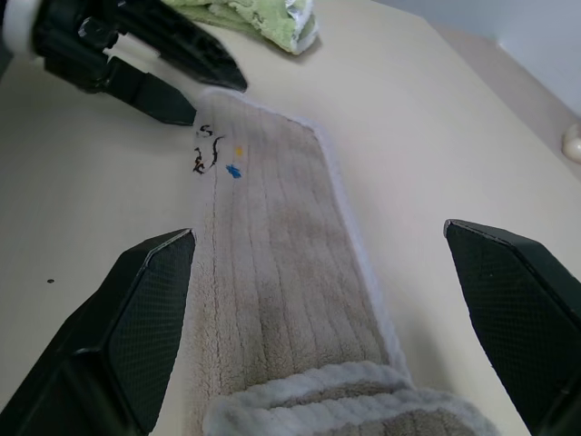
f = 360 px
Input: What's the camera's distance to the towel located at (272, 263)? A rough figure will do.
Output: 195 mm
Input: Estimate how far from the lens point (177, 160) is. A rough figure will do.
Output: 228 mm
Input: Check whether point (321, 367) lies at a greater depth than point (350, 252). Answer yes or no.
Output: No
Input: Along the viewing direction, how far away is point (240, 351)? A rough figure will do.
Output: 158 mm
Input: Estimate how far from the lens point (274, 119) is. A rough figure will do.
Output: 290 mm
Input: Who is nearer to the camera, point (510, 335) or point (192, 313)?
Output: Point (510, 335)
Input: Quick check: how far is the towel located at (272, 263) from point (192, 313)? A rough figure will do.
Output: 50 mm
